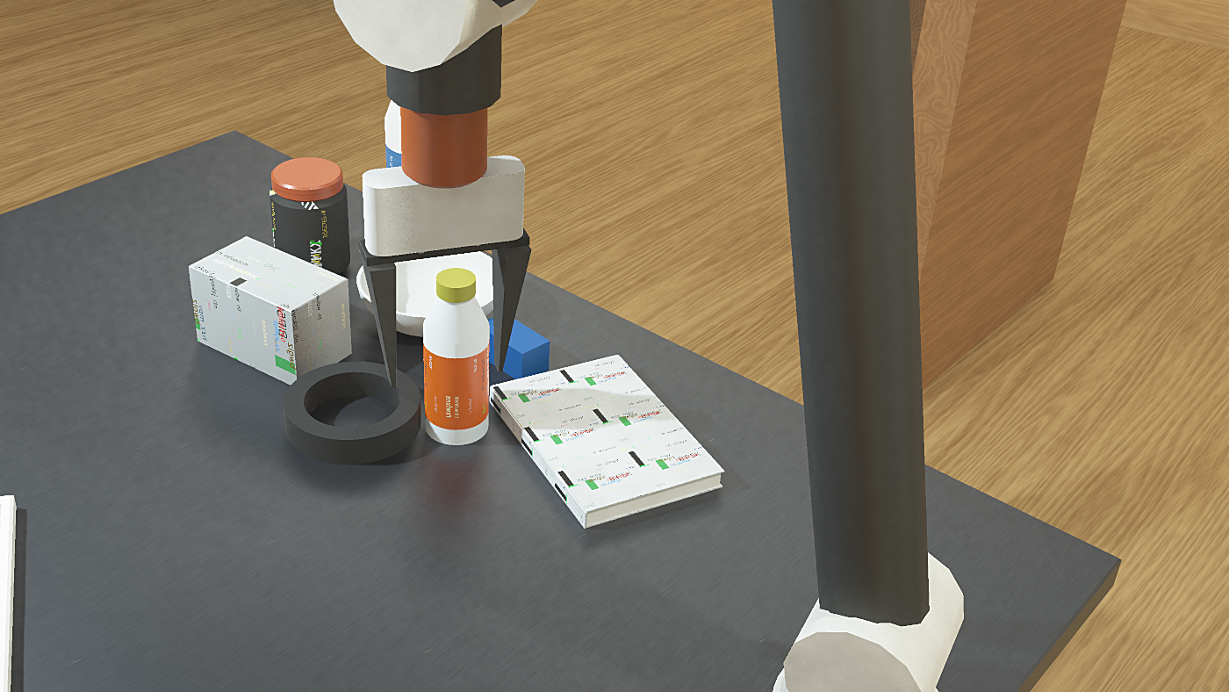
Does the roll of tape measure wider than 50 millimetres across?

Yes.

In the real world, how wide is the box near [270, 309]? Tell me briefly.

About 98 millimetres across.

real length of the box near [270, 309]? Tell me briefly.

I make the box near [270, 309] about 144 millimetres.

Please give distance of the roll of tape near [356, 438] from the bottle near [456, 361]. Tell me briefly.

approx 97 millimetres

